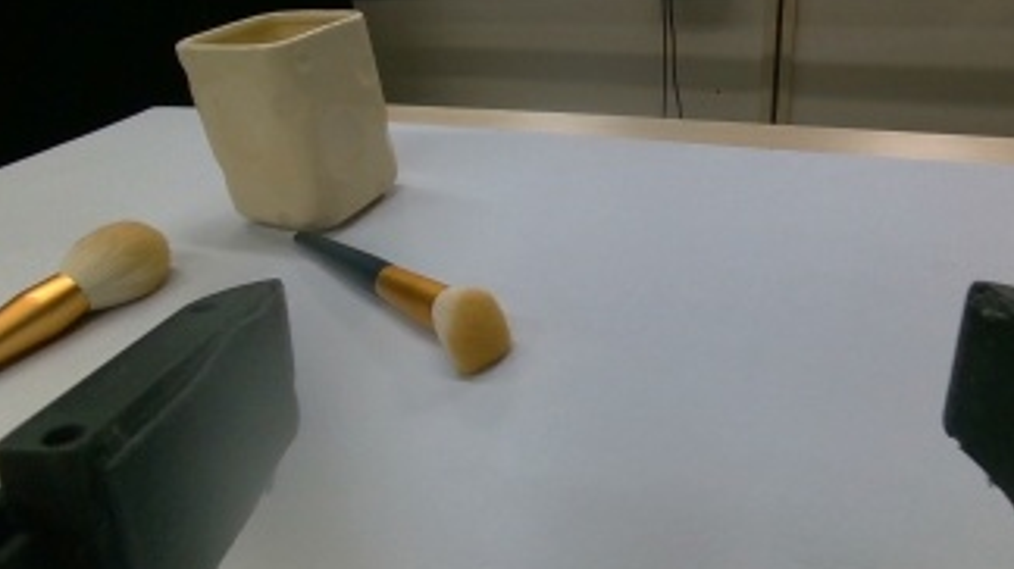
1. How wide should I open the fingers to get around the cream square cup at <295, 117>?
9.8 cm
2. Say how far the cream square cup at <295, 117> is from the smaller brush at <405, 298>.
12.5 cm
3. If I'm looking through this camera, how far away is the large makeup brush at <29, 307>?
31.0 cm
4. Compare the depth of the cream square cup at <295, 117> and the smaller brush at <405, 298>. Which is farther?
The cream square cup
